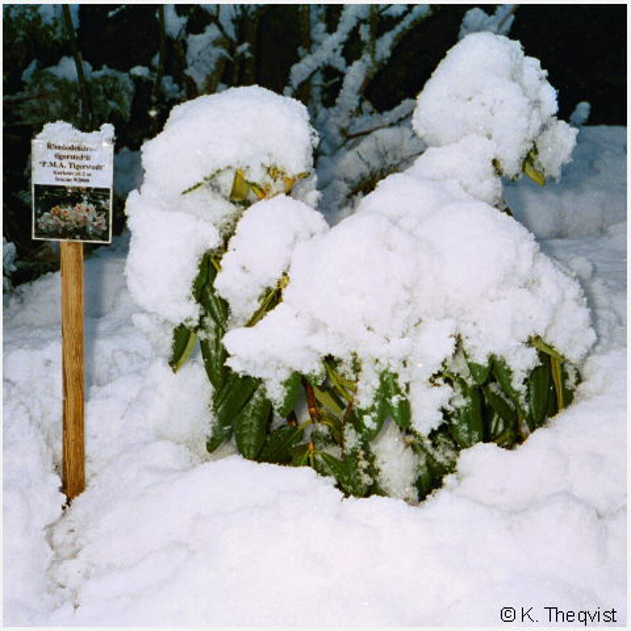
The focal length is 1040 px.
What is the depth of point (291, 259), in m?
1.67
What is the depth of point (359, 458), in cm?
172.6
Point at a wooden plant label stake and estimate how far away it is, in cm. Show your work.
Pixel: (71, 226)
Edge pixels: (66, 124), (71, 500)
Size in pixels = sqrt((71 - 66)^2 + (500 - 124)^2) = 376 px
Real size: about 65.9 cm
Depth = focal length * real size / size in pixels = 1040 * 65.9 / 376 = 182.3 cm
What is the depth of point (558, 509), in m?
1.61
